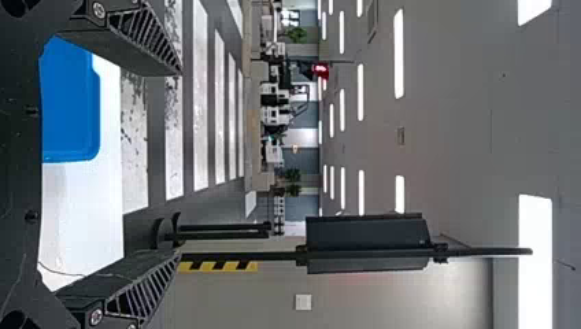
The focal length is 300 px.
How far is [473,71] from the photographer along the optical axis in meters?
2.610

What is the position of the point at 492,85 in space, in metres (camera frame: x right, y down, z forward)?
(1.626, -0.628, 2.369)

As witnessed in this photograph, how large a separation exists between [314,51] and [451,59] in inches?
428.28

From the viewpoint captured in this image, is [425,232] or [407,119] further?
[407,119]

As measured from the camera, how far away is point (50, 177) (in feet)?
1.338

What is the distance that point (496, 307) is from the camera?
2301mm

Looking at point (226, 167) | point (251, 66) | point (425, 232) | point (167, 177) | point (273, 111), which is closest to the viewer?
point (425, 232)

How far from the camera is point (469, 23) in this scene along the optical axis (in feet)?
8.747

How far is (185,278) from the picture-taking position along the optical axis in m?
2.355

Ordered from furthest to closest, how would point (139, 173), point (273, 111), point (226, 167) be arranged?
point (273, 111) > point (226, 167) > point (139, 173)

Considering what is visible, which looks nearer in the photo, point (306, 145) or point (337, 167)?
point (337, 167)

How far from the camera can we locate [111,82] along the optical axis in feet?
1.816

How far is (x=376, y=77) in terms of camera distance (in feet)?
18.213

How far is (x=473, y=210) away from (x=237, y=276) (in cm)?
212.6

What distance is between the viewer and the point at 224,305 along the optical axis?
2349mm

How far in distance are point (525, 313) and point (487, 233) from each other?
60.9 centimetres

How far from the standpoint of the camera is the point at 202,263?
2.360 m

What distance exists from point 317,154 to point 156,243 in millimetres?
11247

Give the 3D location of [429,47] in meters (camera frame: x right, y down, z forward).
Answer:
(1.620, -1.359, 3.442)

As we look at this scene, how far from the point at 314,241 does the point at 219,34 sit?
378.0 centimetres

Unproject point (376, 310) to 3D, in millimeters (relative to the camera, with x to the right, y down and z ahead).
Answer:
(678, 1173, 2347)

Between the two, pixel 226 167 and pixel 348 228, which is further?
pixel 226 167

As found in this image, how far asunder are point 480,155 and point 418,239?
1331mm
